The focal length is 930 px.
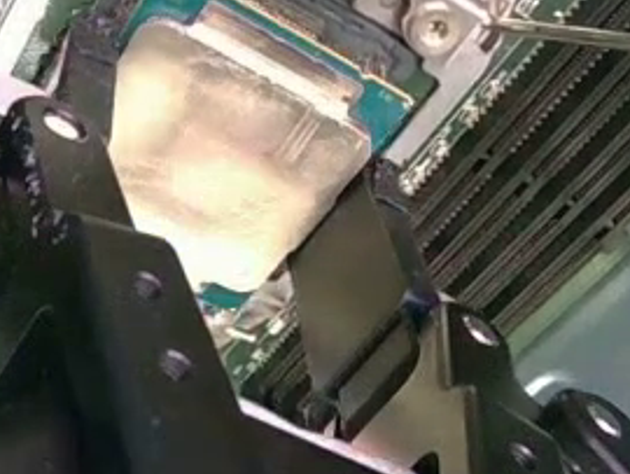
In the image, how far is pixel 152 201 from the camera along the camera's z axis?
14.8 centimetres

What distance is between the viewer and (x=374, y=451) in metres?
0.116

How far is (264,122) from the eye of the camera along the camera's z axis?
0.463ft

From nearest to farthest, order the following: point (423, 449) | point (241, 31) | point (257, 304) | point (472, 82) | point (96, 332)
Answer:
point (96, 332) → point (423, 449) → point (241, 31) → point (472, 82) → point (257, 304)

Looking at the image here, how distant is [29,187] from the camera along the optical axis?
0.097 m

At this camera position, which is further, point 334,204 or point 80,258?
point 334,204

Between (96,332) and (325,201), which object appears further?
(325,201)

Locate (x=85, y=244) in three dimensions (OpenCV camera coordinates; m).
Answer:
(-0.022, 0.001, 0.085)

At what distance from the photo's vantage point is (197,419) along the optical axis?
0.074 meters

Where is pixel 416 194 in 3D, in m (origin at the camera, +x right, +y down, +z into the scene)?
(0.018, -0.008, 0.179)

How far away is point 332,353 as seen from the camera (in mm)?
137

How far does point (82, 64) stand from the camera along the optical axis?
0.126 metres

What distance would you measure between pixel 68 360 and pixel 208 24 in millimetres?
70

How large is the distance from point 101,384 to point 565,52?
115 millimetres

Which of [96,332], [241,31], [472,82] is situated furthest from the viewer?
[472,82]

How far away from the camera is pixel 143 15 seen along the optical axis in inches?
5.31

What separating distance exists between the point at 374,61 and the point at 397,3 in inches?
0.40

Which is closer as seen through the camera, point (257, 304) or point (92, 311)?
point (92, 311)

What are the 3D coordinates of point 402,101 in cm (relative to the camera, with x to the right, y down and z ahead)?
(1.3, -2.1, 14.9)

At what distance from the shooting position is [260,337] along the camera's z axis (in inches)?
7.74

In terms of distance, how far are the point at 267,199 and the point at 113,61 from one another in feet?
0.113

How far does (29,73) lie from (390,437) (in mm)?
86
